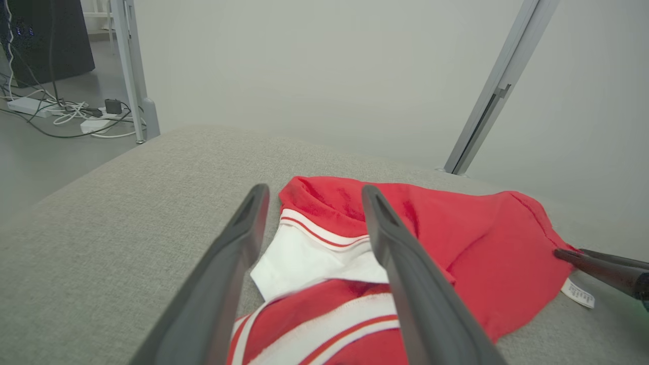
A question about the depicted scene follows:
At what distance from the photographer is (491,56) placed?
0.586 metres

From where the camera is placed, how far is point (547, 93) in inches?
23.49

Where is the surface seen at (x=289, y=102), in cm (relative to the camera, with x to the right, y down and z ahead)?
(-10.4, -21.3, 73.5)

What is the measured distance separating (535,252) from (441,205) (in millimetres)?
108

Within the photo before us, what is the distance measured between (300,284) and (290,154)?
24.4 cm

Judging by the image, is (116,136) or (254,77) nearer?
(254,77)

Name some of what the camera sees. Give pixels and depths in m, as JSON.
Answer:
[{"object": "garment", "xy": [456, 238], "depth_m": 0.248}]

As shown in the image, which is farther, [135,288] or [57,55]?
[57,55]

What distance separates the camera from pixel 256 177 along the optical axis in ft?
1.057

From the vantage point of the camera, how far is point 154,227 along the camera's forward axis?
0.748ft

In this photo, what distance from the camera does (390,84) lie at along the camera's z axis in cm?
66.0

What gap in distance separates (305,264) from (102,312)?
0.477 feet

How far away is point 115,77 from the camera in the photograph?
167.5 cm

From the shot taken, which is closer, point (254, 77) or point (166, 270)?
point (166, 270)

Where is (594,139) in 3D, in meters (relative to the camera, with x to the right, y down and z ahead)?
(0.711, -0.090, 0.620)

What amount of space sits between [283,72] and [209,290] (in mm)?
713

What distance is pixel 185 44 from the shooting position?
0.707 m

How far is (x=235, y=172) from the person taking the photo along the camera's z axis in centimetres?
32.5
